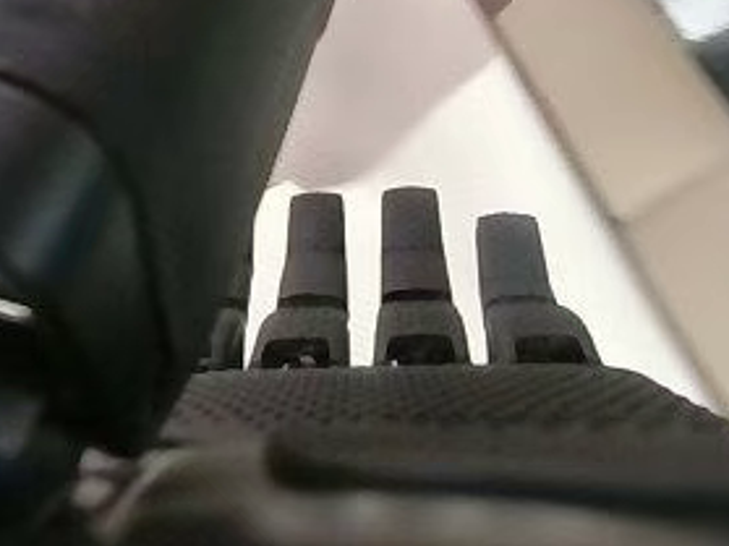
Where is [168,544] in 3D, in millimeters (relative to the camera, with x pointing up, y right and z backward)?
(-18, -13, -56)

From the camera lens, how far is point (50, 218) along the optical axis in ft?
0.166

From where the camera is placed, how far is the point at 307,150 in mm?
334

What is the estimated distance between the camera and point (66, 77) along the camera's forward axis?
0.051 m

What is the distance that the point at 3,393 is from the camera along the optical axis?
0.053m

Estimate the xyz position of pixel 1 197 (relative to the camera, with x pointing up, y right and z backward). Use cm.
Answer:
(0.5, -2.3, -4.9)

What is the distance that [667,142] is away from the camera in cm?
37.3

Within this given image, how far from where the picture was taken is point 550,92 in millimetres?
375

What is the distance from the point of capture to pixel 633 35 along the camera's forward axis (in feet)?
1.255

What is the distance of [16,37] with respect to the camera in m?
0.051

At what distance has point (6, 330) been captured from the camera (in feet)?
0.177

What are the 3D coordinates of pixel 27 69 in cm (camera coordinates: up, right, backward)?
(1.4, -2.3, -5.0)
